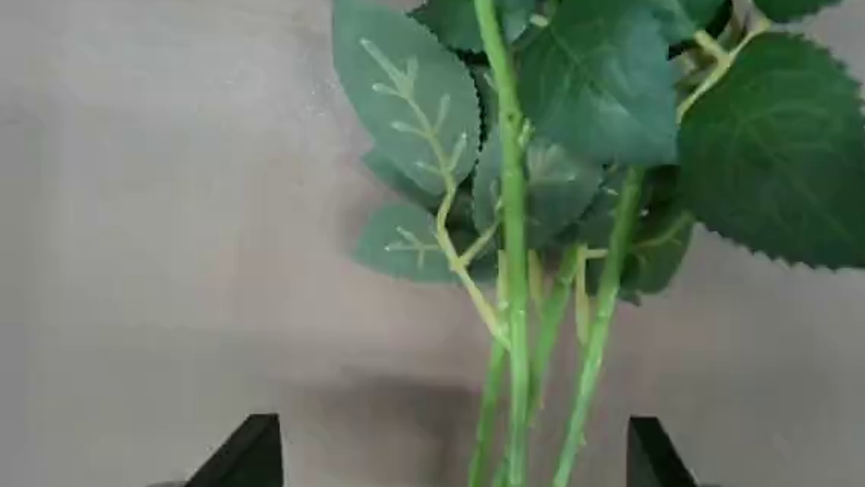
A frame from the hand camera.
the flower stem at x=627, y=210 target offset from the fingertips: right: 4.0 centimeters / up: 5.8 centimeters / back: 1.3 centimeters
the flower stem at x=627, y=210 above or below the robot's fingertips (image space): above
